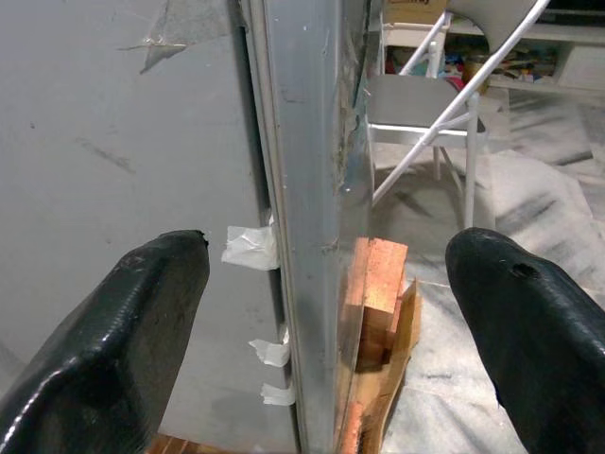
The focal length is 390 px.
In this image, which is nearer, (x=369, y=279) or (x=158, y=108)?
(x=158, y=108)

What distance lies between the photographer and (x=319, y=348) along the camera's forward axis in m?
0.307

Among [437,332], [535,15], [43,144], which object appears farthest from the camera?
[437,332]

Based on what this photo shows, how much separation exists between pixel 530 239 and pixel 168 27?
128.9 cm

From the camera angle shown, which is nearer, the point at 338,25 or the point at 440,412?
the point at 338,25

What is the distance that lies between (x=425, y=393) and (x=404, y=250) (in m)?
0.313

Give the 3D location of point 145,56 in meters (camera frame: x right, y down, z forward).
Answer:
(-0.071, -0.076, 0.170)

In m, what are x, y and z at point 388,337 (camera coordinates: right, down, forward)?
(0.171, 0.230, 0.805)

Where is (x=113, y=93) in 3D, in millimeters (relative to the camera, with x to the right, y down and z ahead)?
(-94, -65, 187)

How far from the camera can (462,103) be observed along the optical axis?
82.5 centimetres

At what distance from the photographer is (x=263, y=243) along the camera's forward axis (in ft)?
0.764

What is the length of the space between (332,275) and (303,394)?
0.587 feet

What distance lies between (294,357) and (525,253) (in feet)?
0.902

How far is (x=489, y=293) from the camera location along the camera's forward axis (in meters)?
0.080

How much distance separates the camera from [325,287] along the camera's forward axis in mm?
251

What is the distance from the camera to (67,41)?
17.4 cm

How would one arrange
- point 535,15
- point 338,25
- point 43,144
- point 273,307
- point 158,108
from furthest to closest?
point 535,15, point 273,307, point 43,144, point 158,108, point 338,25

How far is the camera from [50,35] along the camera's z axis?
6.88 inches

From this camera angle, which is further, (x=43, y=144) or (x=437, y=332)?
(x=437, y=332)

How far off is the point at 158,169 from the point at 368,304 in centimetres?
61.9

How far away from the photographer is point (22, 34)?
0.584ft

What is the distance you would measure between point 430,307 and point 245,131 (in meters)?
0.922

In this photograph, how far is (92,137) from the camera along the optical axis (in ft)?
0.693
